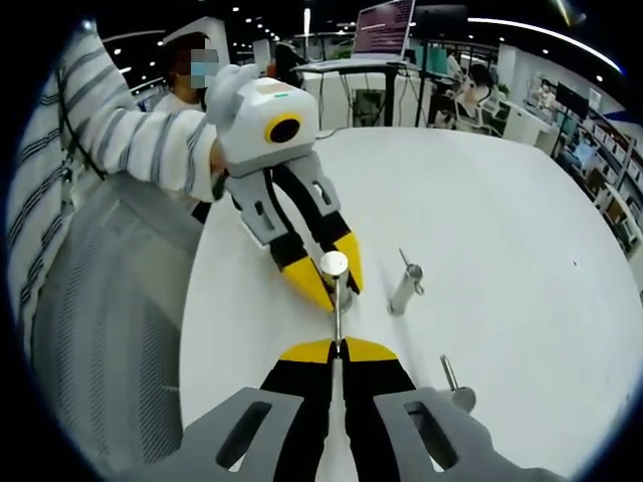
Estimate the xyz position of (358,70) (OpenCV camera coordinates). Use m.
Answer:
(0.078, -0.511, 0.465)

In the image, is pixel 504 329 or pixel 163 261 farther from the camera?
pixel 163 261

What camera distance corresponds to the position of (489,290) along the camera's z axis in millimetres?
182

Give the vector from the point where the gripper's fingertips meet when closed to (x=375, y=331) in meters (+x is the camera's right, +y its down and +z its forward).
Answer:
(0.033, 0.013, 0.045)

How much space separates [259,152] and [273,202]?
0.041 m

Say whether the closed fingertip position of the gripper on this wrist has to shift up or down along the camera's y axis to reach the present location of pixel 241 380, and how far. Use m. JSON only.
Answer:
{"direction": "down", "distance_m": 0.054}

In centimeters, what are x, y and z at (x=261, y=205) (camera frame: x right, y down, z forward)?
(-5.3, -3.0, 15.3)

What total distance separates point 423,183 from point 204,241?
332 millimetres

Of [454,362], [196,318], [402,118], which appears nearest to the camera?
[454,362]

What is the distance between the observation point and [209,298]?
7.68 inches

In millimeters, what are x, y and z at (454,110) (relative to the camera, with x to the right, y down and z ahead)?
(1371, -1501, 1730)

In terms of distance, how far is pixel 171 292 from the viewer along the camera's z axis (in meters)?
0.199

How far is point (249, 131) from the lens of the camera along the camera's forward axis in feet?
0.375

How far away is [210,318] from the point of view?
0.592ft

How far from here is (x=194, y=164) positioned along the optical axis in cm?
17.5

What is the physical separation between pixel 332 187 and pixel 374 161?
209 mm

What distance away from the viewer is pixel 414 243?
229mm

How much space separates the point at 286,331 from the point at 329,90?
1980 millimetres

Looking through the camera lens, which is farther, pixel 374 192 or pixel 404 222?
pixel 374 192

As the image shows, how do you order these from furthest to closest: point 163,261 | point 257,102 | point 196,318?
point 163,261 → point 196,318 → point 257,102

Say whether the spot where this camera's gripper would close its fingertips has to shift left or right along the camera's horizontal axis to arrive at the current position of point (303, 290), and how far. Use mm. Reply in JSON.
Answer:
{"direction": "left", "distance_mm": 24}

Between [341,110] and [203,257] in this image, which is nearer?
[203,257]

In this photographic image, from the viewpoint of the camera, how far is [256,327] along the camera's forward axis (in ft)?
0.578

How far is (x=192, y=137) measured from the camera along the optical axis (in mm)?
162

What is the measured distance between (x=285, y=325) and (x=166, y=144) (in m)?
0.228

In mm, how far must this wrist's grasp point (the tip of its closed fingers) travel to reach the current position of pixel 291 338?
62

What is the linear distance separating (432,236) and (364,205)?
0.097 metres
